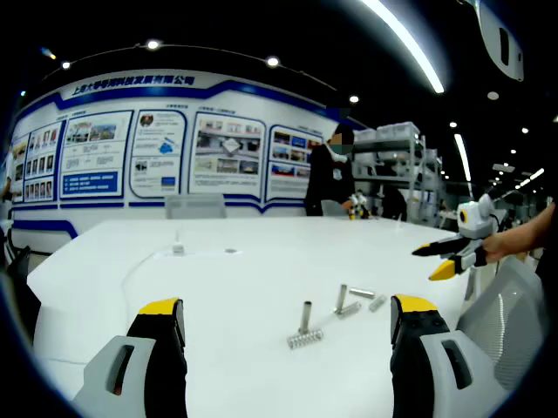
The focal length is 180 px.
### Camera-to-pixel (421,179) range? [inches]
90.7 inches

### So how far away from us is pixel (207,286) in this picture? [inches]
13.5 inches

### How much is the distance from pixel (207,286) to pixel (146,286)? [inches]
5.5 inches

### What is the true 3D distance from pixel (245,151) to pixel (268,293)? [inches]
86.1 inches

### Given pixel (268,293) and pixel (245,151), return the one closer to the camera.
Pixel (268,293)

### Is pixel (159,241) in excess of 11 inches from the lens?
Yes

